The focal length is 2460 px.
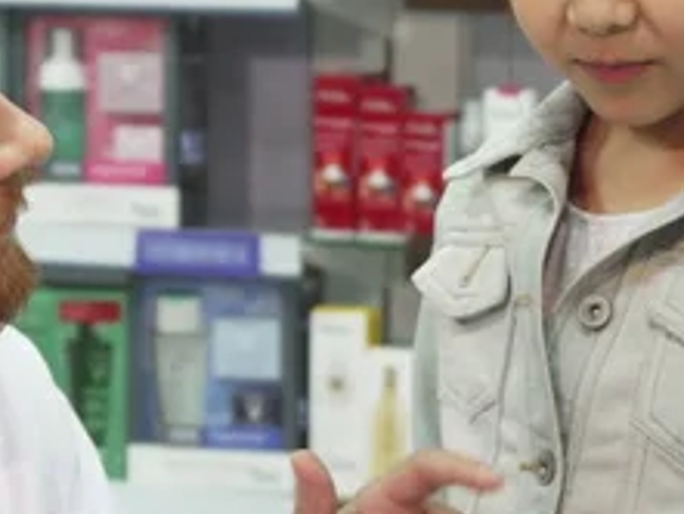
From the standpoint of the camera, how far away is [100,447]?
139 inches

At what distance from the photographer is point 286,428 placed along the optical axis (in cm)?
350

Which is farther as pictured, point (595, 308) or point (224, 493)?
point (224, 493)

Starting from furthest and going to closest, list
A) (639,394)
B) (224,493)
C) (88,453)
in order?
(224,493), (88,453), (639,394)

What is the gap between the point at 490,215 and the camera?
5.92ft

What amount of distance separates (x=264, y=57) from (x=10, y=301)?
2.04 meters

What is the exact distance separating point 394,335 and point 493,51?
1.46 feet

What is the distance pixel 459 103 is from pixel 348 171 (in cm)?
28

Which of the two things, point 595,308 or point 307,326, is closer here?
point 595,308

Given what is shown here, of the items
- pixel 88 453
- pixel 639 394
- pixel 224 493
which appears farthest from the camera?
pixel 224 493

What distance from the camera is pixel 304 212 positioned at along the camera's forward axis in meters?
3.74

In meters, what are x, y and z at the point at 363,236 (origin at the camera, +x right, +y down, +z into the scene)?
(0.03, -0.03, 3.39)

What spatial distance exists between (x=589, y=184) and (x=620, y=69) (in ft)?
0.49

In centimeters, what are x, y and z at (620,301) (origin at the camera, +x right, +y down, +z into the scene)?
(19, 3, 172)

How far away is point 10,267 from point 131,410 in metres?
1.83

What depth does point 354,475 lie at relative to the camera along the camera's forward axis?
3410 millimetres

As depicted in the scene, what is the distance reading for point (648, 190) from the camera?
5.77ft

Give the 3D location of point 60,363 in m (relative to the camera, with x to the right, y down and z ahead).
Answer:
(-0.40, 0.15, 3.53)

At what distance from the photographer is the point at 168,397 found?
354 centimetres

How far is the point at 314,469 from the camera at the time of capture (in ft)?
5.58

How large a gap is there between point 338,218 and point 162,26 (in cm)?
37

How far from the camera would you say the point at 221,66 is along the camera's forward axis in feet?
12.3
